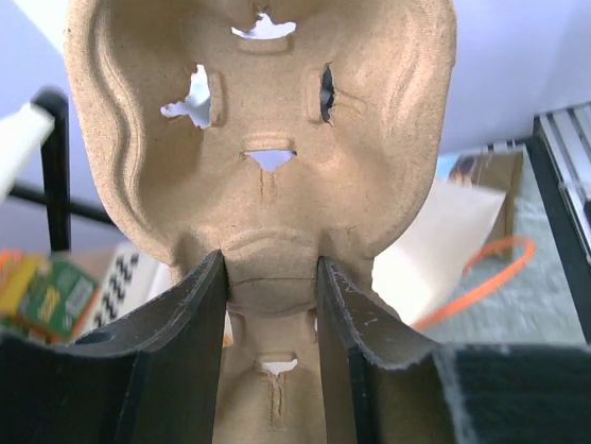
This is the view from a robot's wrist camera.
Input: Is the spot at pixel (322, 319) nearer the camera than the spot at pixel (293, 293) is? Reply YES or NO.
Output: YES
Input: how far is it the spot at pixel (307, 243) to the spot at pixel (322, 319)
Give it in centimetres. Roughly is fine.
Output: 3 centimetres
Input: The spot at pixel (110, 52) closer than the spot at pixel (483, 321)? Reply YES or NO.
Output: YES
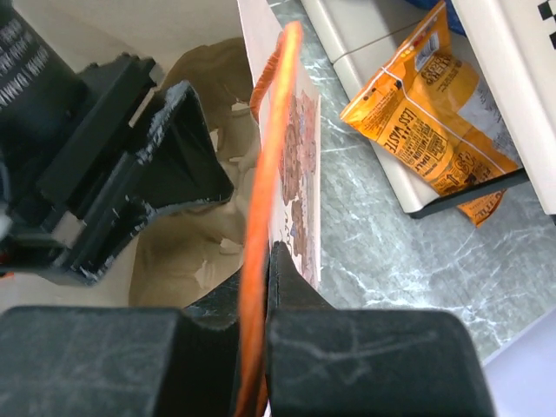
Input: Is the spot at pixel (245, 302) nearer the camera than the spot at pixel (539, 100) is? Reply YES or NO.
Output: YES
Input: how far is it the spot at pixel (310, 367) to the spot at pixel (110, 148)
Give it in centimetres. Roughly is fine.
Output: 13 centimetres
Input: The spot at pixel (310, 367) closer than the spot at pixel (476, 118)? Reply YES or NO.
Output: YES
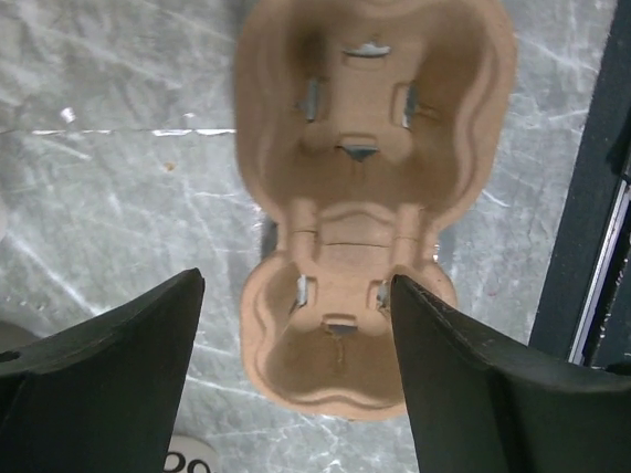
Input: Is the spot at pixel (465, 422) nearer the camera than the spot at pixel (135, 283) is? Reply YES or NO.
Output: YES
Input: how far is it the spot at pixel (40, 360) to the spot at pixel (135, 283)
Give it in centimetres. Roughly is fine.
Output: 19 centimetres
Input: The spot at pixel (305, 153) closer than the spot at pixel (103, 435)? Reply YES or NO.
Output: NO
